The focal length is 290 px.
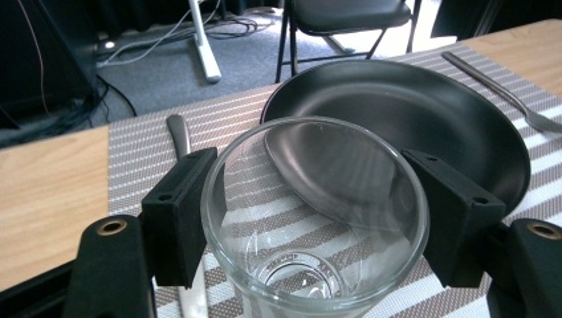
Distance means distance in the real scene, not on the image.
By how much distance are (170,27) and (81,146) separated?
69.59 inches

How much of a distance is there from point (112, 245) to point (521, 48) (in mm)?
506

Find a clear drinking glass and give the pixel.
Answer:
[312, 219]

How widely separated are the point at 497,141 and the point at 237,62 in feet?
4.579

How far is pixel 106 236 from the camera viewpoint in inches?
2.50

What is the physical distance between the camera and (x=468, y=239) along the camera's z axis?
0.237 feet

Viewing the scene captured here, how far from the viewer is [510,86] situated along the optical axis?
322 mm

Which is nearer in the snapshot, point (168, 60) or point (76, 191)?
point (76, 191)

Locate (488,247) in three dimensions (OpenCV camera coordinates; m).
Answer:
(0.052, 0.022, 0.071)

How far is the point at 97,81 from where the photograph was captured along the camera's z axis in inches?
53.97

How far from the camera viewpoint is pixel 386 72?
29.8 cm

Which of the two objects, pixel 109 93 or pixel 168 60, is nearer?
pixel 109 93

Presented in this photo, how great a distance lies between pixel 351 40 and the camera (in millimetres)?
1501

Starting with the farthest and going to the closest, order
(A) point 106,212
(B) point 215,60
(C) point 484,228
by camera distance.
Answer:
(B) point 215,60, (A) point 106,212, (C) point 484,228

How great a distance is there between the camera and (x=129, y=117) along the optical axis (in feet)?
4.002

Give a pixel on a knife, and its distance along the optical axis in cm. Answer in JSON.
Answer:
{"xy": [178, 133], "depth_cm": 26.9}

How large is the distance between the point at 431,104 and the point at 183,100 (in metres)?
1.185

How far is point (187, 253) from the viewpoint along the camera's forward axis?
0.252 feet

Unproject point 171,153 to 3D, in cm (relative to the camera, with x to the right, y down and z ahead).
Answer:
(-10.0, -0.6, 26.2)
